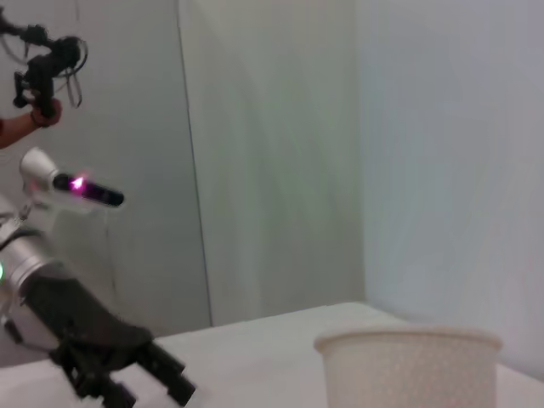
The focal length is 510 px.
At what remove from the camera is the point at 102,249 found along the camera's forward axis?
5.172ft

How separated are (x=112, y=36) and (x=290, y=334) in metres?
1.259

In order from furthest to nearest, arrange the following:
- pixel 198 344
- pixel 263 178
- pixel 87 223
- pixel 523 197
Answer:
1. pixel 87 223
2. pixel 263 178
3. pixel 198 344
4. pixel 523 197

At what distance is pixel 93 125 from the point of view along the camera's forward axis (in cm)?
162.4

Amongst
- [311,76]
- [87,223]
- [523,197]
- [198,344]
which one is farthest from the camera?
[87,223]

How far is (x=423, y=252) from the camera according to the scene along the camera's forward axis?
2.348 feet

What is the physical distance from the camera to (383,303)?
2.668 feet

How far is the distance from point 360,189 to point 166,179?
0.977 meters

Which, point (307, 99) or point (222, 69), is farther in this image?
point (222, 69)

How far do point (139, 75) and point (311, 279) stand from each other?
0.906 metres

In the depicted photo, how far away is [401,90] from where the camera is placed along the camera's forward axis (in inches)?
29.03

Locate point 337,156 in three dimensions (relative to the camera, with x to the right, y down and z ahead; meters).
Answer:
(0.122, -0.100, 1.053)

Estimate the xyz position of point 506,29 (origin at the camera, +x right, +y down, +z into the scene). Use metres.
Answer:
(0.251, -0.194, 0.571)

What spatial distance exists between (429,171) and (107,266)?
116.5 centimetres

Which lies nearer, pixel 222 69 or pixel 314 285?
pixel 314 285

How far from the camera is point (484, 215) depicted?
2.002ft

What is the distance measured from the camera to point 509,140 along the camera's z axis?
1.877 feet

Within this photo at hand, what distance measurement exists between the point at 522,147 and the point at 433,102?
0.153 m

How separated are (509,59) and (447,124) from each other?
0.113 metres

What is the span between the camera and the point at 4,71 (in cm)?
136.5

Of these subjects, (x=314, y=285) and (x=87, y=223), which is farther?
(x=87, y=223)

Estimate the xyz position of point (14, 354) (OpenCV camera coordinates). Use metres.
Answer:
(-0.784, 0.444, 1.546)

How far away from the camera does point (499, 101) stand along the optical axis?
0.582m
